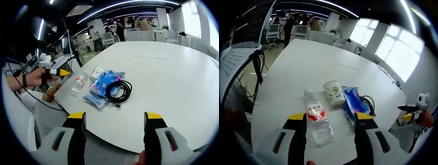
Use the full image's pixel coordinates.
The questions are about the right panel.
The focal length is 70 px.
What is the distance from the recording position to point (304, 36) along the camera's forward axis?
2046 mm

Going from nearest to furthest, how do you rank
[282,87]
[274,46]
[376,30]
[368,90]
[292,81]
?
[282,87]
[292,81]
[368,90]
[274,46]
[376,30]

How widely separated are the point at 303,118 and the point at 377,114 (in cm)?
38.8

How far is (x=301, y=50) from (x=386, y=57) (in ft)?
9.535

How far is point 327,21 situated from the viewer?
14.199ft

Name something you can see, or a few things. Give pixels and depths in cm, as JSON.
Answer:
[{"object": "paper cup", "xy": [334, 92], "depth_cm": 24.8}, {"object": "white counter", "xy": [304, 65], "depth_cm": 39.6}]

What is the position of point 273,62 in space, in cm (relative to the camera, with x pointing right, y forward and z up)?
(-151.5, 141.6, 52.4)

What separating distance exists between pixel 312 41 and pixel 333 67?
2.573 feet

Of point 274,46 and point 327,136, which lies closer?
point 327,136

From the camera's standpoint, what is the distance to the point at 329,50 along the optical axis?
777 mm

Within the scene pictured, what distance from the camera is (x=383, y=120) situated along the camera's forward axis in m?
0.284

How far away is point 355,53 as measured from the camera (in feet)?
10.319

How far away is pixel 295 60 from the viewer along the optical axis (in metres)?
0.400

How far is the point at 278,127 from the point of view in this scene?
13.7cm

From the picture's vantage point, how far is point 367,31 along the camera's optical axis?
274.9 centimetres

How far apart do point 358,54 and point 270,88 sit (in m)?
3.428

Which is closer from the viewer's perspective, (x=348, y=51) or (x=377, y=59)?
(x=348, y=51)

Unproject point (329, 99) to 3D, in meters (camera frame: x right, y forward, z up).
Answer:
(-0.005, 0.253, -0.062)
